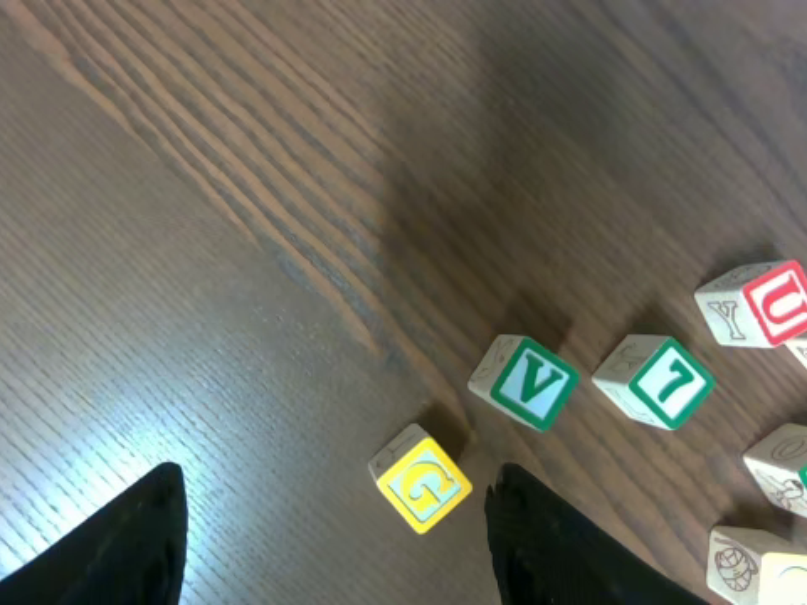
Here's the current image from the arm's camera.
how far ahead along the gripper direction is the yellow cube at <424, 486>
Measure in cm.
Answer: 9.8 centimeters.
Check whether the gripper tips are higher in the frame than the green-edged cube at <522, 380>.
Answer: No.
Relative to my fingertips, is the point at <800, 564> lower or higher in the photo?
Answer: Lower.
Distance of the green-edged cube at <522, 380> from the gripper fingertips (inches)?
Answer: 6.1 inches.
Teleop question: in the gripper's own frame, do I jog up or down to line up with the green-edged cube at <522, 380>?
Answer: Down.
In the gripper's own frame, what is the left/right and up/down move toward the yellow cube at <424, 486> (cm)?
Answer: Right 3.8 centimeters; down 9.4 centimeters.
